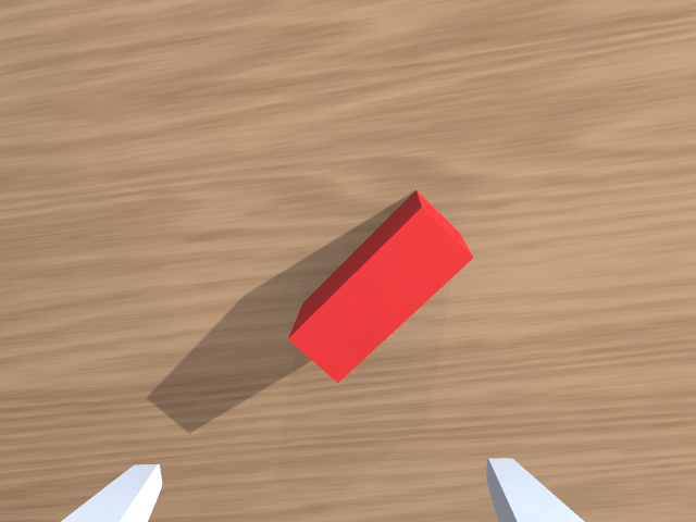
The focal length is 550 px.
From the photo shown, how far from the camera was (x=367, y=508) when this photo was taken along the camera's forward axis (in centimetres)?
29.9

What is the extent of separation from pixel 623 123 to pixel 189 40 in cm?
19.0

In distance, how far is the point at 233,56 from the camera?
0.784ft

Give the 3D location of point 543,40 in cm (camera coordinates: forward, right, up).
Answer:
(22.9, 8.1, 9.2)

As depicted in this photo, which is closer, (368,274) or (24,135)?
(368,274)

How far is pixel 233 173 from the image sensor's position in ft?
0.831

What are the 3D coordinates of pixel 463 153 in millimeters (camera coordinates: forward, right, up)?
(244, 51, 47)

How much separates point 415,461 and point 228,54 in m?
0.219

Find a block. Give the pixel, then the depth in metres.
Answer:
[378,287], 0.218 metres

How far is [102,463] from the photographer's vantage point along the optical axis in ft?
0.991

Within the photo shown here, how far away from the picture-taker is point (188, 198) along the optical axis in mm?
258

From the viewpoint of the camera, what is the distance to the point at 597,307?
0.850 ft

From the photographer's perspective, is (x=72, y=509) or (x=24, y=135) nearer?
(x=24, y=135)

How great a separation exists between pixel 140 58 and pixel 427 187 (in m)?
0.139

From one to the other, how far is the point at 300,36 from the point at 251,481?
227 millimetres

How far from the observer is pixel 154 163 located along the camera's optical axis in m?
0.254

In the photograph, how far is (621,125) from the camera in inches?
9.30
